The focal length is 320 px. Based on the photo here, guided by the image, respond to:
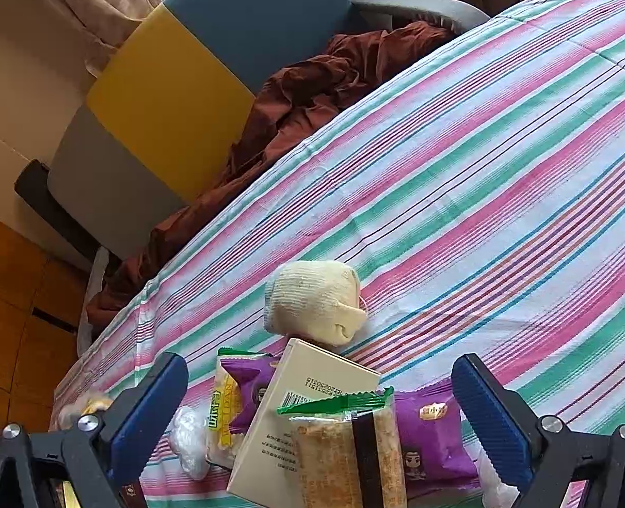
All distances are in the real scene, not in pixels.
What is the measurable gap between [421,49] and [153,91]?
0.697 meters

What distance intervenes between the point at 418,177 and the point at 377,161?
51mm

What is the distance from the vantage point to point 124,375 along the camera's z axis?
39.1 cm

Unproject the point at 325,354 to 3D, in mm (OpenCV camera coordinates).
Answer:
(7, 51, 156)

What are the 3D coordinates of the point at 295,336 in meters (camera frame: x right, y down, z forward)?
(-0.012, 0.058, 0.218)

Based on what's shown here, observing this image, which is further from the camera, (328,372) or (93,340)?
(93,340)

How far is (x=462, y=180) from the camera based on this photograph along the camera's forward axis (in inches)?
8.67

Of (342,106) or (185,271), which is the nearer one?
(185,271)

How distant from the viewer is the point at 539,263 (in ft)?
0.518

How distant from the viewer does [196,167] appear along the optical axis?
864mm

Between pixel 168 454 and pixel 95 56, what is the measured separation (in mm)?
1133

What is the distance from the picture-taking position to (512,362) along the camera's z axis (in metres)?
0.144

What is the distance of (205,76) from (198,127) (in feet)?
0.484

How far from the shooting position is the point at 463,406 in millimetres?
95

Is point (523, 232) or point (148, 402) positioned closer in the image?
point (148, 402)

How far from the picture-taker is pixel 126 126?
75.8 centimetres

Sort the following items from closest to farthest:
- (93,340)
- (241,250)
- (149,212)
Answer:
(241,250)
(93,340)
(149,212)

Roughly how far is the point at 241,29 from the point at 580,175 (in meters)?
0.812

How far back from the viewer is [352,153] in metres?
0.311

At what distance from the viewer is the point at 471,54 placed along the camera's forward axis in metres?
0.277

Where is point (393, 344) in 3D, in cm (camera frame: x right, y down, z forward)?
(5.2, 5.8, 19.5)

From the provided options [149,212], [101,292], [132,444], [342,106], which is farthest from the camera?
[149,212]
